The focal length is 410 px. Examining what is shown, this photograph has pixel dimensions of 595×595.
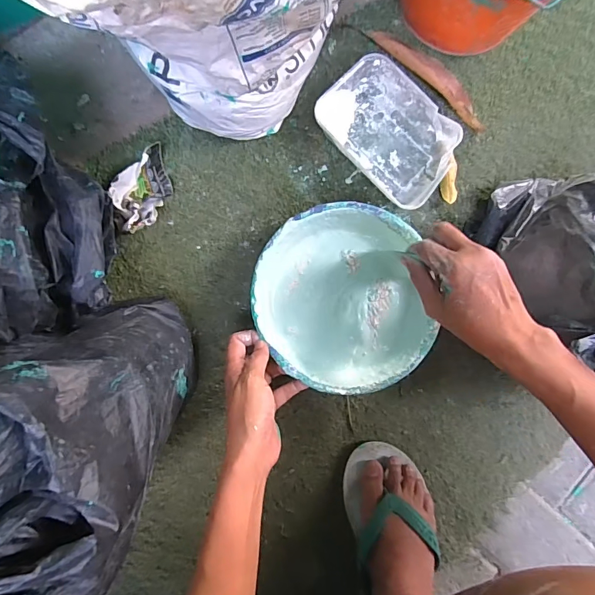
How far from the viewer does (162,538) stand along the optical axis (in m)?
0.477

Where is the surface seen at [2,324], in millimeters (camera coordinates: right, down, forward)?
(-220, 20, 309)

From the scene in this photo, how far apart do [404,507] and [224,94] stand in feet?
1.591

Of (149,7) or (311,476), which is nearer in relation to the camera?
(149,7)

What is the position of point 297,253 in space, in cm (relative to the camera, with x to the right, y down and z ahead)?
(0.0, -4.9, 46.4)

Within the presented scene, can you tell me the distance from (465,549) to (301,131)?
559 millimetres

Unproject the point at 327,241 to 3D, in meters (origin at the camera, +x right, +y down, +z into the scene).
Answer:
(0.034, -0.064, 0.470)

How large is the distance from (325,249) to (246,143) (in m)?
0.163

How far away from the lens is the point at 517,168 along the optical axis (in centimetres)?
53.5

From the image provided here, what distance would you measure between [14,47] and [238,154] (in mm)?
277

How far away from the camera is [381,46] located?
513mm

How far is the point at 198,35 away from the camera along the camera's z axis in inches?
12.77

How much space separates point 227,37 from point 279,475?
1.485 feet

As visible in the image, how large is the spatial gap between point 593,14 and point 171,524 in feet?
2.753

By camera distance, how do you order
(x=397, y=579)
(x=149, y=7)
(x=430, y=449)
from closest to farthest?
(x=149, y=7), (x=397, y=579), (x=430, y=449)

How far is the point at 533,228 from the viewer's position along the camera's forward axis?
1.430 feet

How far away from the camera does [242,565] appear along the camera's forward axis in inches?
12.73

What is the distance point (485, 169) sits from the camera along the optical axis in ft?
1.730

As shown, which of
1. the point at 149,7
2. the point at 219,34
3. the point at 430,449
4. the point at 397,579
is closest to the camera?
the point at 149,7

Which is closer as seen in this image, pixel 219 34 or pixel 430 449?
pixel 219 34

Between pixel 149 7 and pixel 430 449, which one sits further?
pixel 430 449

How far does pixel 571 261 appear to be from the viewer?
38.1 centimetres

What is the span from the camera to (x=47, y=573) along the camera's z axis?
0.792ft
